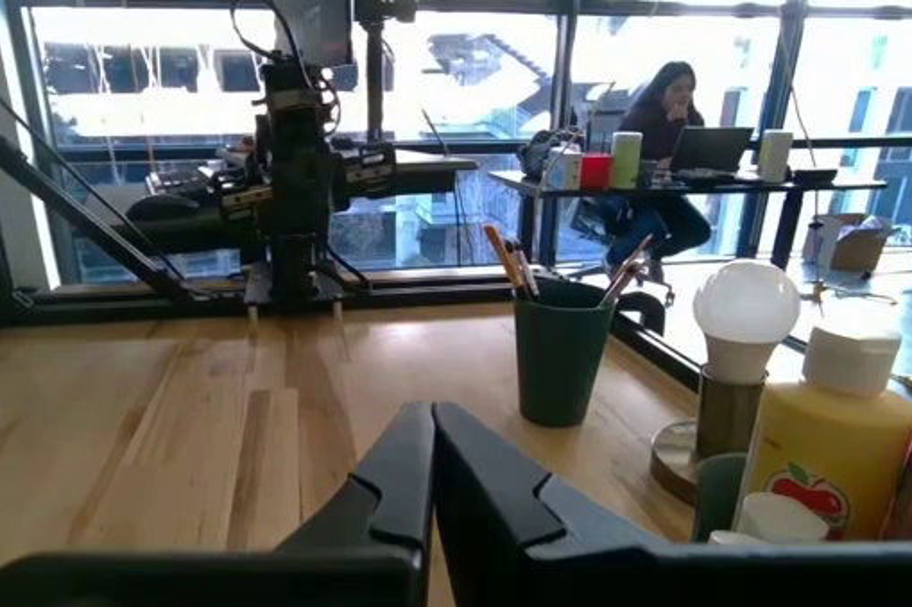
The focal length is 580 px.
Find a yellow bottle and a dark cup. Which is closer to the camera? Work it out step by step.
Yellow bottle: at (835, 423), depth ≈ 21.3 cm
Dark cup: at (561, 323), depth ≈ 43.6 cm
Depths: 21.3 < 43.6
Closer: yellow bottle
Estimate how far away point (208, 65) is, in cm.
333.4
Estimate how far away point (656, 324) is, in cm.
67.9
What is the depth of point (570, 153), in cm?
232.5
